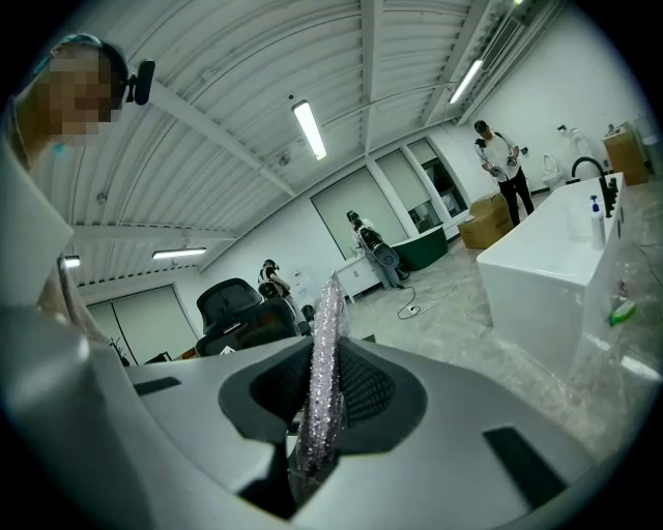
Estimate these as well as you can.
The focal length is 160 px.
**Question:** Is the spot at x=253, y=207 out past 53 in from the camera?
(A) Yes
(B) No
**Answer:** A

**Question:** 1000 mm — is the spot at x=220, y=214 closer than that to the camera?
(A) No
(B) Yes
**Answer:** A

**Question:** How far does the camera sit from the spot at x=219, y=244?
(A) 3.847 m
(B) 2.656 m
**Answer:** A

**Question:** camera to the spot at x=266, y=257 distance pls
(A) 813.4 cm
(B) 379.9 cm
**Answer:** B

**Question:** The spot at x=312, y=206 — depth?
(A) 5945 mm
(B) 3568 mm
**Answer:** B

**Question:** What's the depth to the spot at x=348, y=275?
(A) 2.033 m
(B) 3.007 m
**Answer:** B

